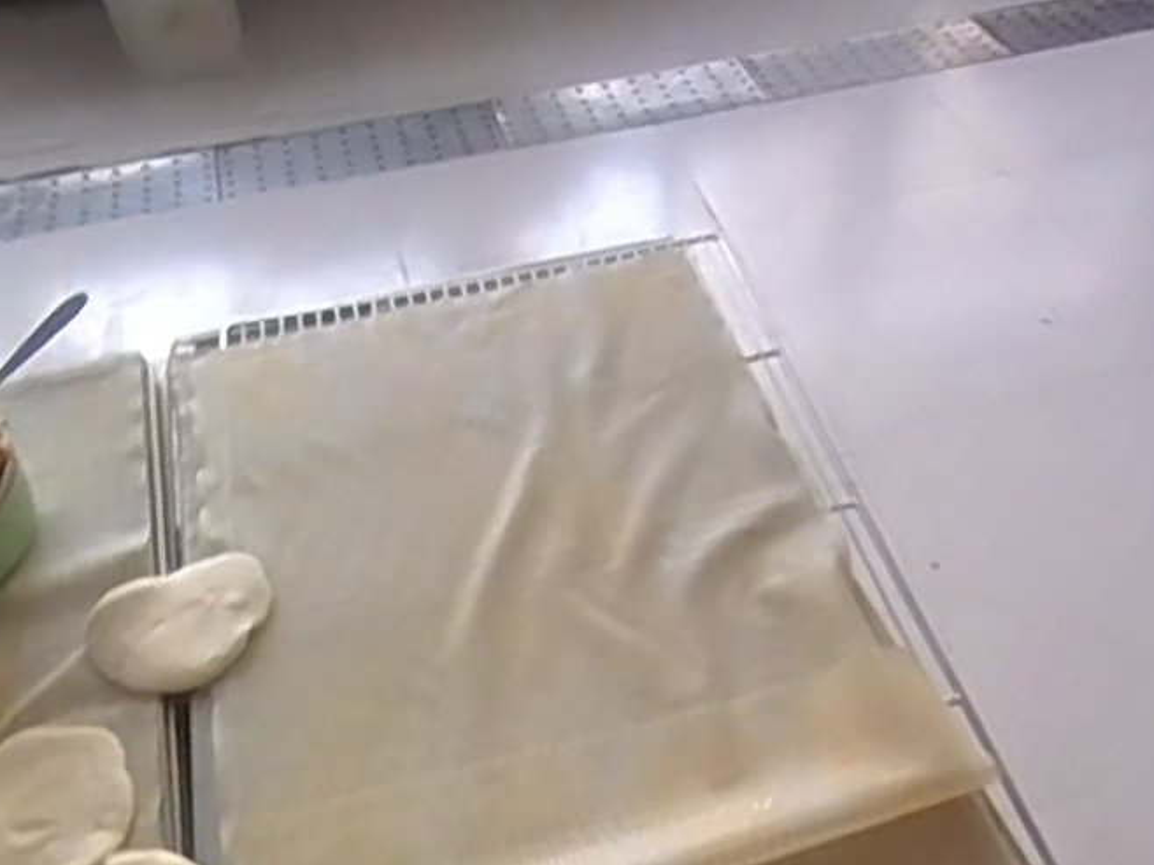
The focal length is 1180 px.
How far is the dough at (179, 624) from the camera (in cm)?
69.3
